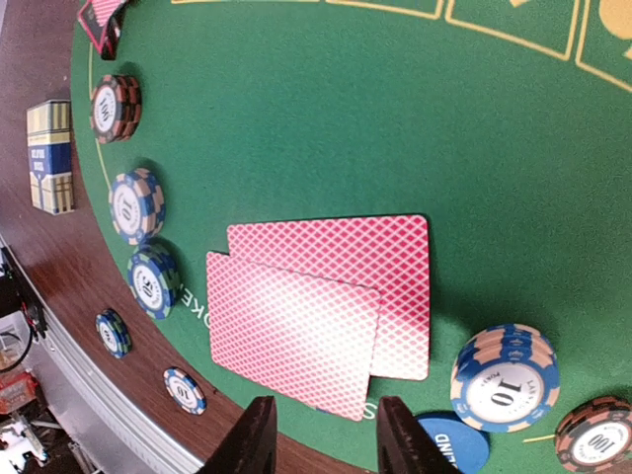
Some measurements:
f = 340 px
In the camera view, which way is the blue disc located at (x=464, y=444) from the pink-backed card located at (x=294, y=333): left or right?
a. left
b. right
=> b
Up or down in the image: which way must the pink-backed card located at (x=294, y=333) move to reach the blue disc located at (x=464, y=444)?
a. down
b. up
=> a
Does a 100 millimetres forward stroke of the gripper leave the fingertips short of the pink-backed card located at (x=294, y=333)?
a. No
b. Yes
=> a
